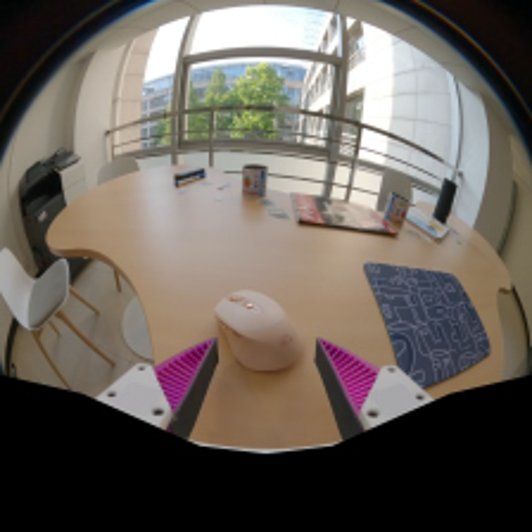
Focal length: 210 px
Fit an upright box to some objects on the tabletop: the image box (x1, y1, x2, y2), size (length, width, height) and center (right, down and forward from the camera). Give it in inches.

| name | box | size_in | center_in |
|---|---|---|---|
| beige computer mouse | [214, 290, 304, 370] | [3.8, 2.4, 1.7] | [-0.4, 2.7, 8.3] |

